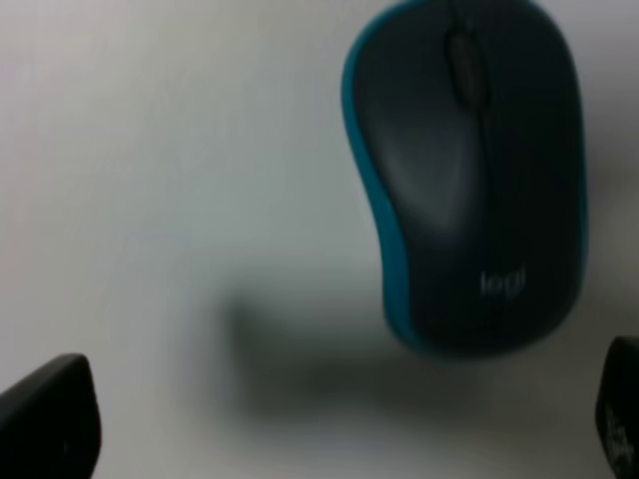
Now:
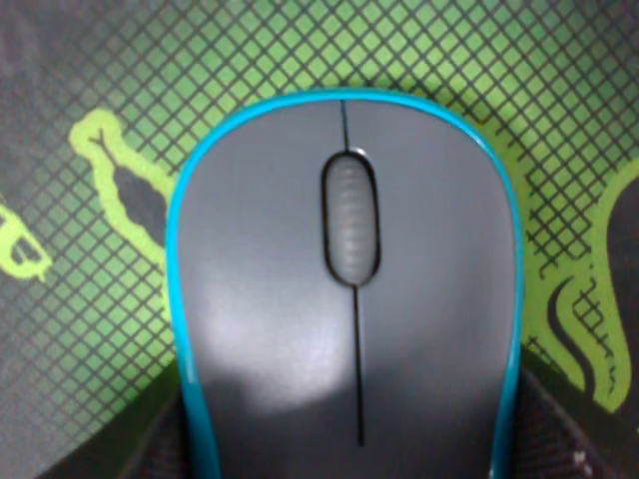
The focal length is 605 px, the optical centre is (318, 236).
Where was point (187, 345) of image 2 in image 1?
moved
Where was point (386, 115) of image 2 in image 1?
out of view
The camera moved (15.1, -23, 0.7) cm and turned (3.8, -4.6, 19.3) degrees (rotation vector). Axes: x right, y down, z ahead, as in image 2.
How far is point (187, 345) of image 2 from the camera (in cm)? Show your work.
In image 1: it moved, so can't triangulate
Depth ≈ 9.9 cm
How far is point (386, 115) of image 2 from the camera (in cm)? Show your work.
In image 1: out of view, so can't triangulate
Depth ≈ 10.3 cm
